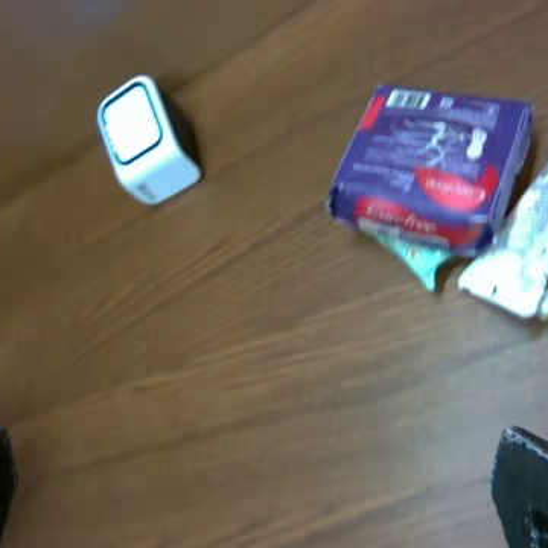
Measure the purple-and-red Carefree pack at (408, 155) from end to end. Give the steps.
Actual size ≈ 12.5 cm
Edges: (352, 141), (512, 183)
Size in pixels = sqrt((512 - 352)^2 + (183 - 141)^2) = 165 px
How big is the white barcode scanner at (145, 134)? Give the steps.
Actual size ≈ 13.9 cm
Edges: (122, 88), (175, 194)
Size in pixels = sqrt((175 - 122)^2 + (194 - 88)^2) = 119 px
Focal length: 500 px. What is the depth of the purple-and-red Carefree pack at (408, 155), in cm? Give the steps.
Distance from the camera = focal length * actual size / size in pixels = 500 * 12.5 / 165 = 37.9 cm
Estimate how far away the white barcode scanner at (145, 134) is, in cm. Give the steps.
Distance from the camera = focal length * actual size / size in pixels = 500 * 13.9 / 119 = 58.4 cm
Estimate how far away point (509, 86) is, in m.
0.44
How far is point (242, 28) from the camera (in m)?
0.61
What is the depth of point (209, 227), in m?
0.57
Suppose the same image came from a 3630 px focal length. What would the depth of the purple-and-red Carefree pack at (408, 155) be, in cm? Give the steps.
Distance from the camera = focal length * actual size / size in pixels = 3630 * 12.5 / 165 = 275.0 cm
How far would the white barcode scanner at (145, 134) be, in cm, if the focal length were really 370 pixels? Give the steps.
Distance from the camera = focal length * actual size / size in pixels = 370 * 13.9 / 119 = 43.2 cm
